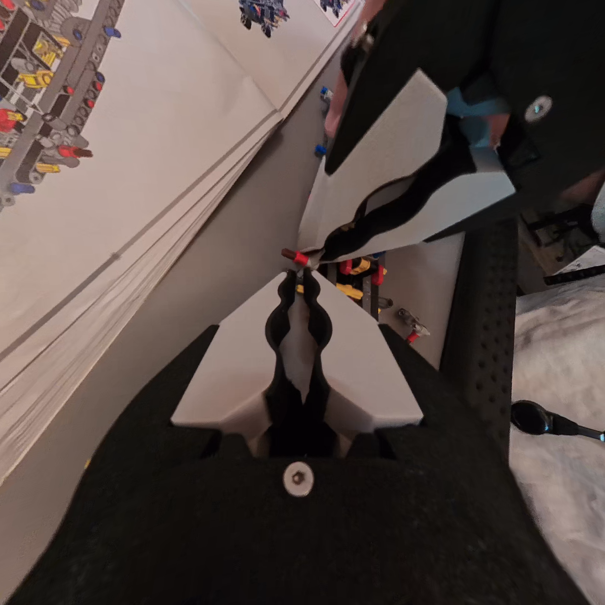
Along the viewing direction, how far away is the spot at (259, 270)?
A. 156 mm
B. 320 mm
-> A
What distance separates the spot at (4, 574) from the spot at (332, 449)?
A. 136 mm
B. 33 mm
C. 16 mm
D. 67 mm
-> A
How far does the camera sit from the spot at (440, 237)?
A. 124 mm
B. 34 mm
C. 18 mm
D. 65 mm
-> A
